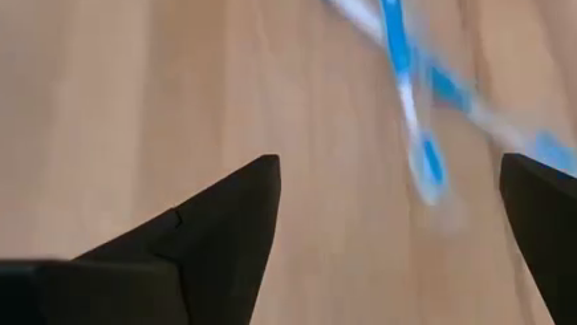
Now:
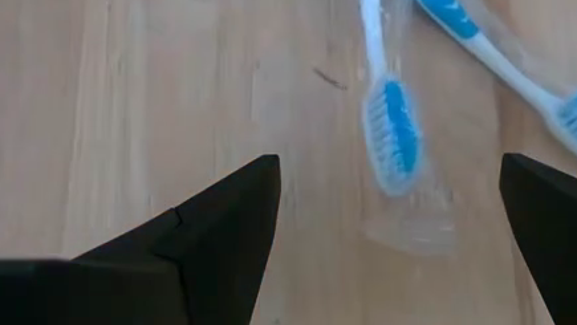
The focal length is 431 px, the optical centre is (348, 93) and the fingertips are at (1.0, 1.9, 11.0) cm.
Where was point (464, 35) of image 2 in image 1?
[467, 111]
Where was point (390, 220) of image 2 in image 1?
[429, 221]
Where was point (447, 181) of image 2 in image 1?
[463, 196]
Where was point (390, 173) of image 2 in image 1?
[428, 190]
